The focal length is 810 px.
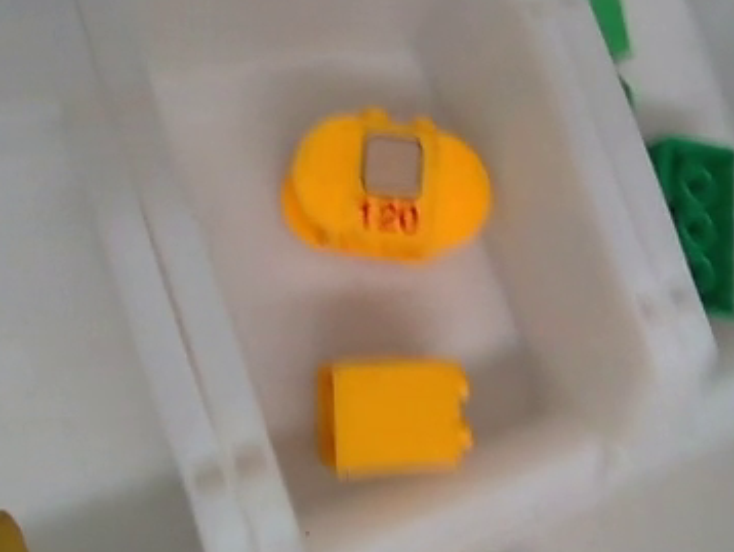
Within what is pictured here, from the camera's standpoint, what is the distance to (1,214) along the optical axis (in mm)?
256

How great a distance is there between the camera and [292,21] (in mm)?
240

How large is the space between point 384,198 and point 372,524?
0.315 feet

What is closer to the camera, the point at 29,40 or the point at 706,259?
the point at 29,40

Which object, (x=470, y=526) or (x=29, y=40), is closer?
(x=29, y=40)

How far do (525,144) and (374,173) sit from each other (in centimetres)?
4.7

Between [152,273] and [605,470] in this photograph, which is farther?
[605,470]

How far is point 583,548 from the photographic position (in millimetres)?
286

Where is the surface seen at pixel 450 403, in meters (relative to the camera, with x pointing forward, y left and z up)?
(0.245, -0.025, -0.038)

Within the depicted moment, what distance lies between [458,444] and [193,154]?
0.127m

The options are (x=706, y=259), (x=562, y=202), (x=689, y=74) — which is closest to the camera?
(x=562, y=202)

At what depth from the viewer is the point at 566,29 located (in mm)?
221

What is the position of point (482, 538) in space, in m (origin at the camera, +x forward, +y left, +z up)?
(0.242, -0.035, -0.078)

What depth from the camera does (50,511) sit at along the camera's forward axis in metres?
0.249

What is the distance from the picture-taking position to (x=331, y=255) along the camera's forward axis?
0.906ft

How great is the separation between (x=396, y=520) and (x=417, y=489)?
1.3 cm

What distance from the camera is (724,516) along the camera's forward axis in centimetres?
29.9

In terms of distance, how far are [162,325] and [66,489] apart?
0.094 meters

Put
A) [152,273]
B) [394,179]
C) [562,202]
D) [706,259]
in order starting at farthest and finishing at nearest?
[706,259] > [394,179] > [562,202] > [152,273]

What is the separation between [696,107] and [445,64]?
0.115 metres

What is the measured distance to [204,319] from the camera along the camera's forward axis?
0.619ft

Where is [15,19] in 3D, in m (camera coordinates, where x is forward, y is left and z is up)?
(0.192, 0.083, 0.060)

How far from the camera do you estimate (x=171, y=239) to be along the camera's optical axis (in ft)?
0.622
